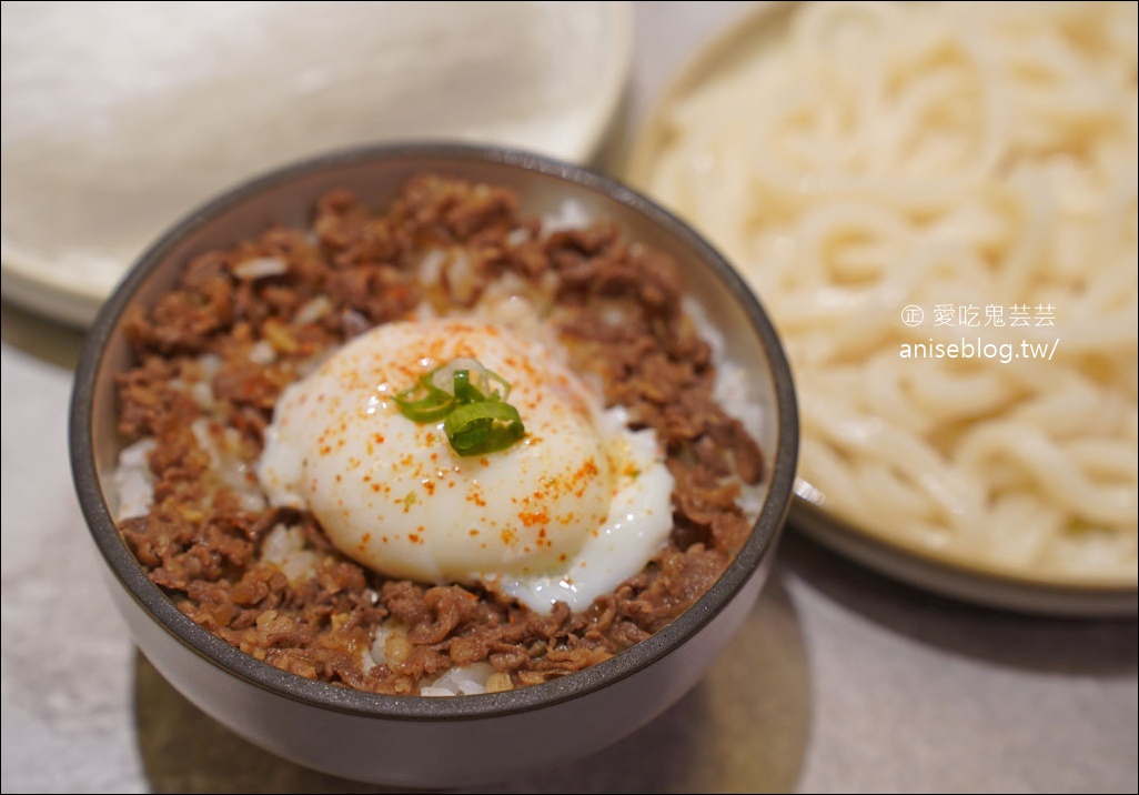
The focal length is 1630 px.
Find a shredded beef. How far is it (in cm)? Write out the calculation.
Position in the image: (345, 303)
Opposite edges: (127, 435), (737, 426)
Apparent size = √((737 − 127)² + (435 − 426)²) = 610 px
Physical size ≈ 11.1 cm
Distance from the camera = focal length × physical size ÷ apparent size = 1630 × 11.1 ÷ 610 = 29.7 cm
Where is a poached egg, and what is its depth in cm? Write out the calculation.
Position in the image: (483, 499)
Opposite edges: (274, 416), (671, 523)
Apparent size = √((671 − 274)² + (523 − 416)²) = 411 px
Physical size ≈ 7.1 cm
Distance from the camera = focal length × physical size ÷ apparent size = 1630 × 7.1 ÷ 411 = 28.2 cm
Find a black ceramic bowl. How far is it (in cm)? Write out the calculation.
Position in the image: (435, 720)
Opposite edges: (93, 537), (794, 470)
Apparent size = √((794 − 93)² + (537 − 470)²) = 704 px
Physical size ≈ 11.6 cm
Distance from the camera = focal length × physical size ÷ apparent size = 1630 × 11.6 ÷ 704 = 26.9 cm
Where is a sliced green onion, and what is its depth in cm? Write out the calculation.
Position in the image: (465, 406)
Opposite edges: (414, 384), (525, 433)
Apparent size = √((525 − 414)² + (433 − 384)²) = 121 px
Physical size ≈ 2.1 cm
Distance from the camera = focal length × physical size ÷ apparent size = 1630 × 2.1 ÷ 121 = 28.3 cm
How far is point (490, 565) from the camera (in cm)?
27.4
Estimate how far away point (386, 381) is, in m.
0.288
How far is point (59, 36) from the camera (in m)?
0.366
